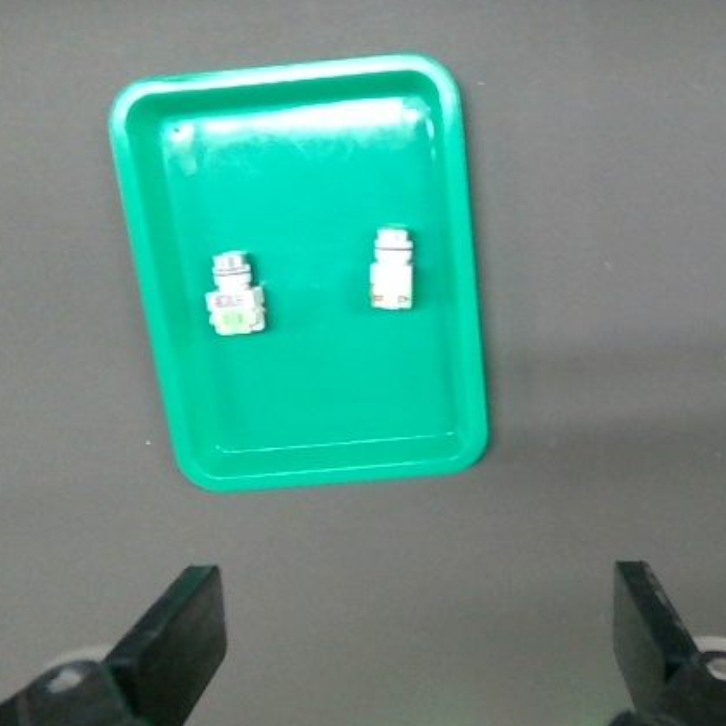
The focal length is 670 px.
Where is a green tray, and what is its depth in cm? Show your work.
Position in the image: (279, 165)
Edge pixels: (281, 67), (319, 480)
Span in the image = √((319 − 281)² + (480 − 67)²) = 415 px
True span ≈ 32.9 cm
Distance from the camera = focal length × true span ÷ span in the image = 670 × 32.9 ÷ 415 = 53.1 cm
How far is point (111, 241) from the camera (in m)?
0.548
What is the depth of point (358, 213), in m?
0.542
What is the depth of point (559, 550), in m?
0.617
